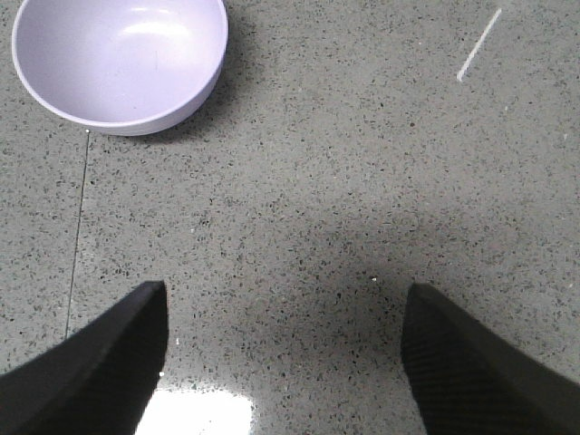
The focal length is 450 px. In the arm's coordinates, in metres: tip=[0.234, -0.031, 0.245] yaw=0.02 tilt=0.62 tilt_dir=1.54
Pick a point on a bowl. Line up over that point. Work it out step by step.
Bowl: pixel (128, 67)
Spot straight below the gripper: (272, 314)
Error right in the picture: about -0.110 m
Error up in the picture: about 0.174 m
Picture right, in the arm's axes = (cos(yaw), sin(yaw)) = (cos(0.02), sin(0.02)) = (1.000, 0.020)
Picture up, in the arm's axes = (-sin(yaw), cos(yaw)) = (-0.020, 1.000)
Move = error right * picture right + error up * picture up = -0.110 * (1.000, 0.020) + 0.174 * (-0.020, 1.000) = (-0.113, 0.172) m
Target = tip + move = (0.234, -0.031) + (-0.113, 0.172) = (0.121, 0.141) m
Length of the move = sqrt((-0.113)^2 + 0.172^2) = 0.206 m
Lined up already (within 0.02 m)? 0.206 >= 0.02, so no
